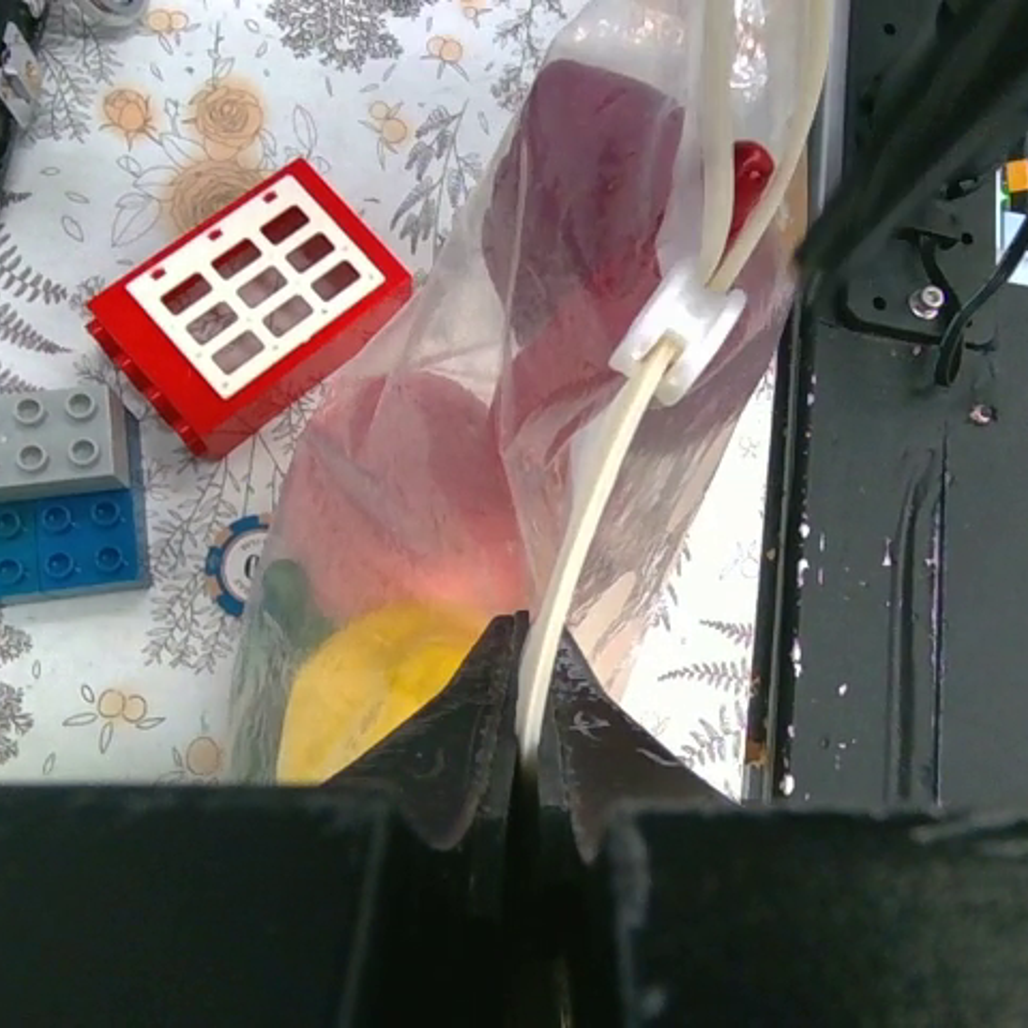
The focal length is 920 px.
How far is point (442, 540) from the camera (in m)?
0.207
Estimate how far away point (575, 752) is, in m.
0.089
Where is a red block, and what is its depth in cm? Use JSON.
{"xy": [232, 322], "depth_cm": 32.4}
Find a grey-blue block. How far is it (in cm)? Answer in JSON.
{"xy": [11, 448], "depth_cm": 29.6}
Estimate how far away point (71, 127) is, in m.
0.364
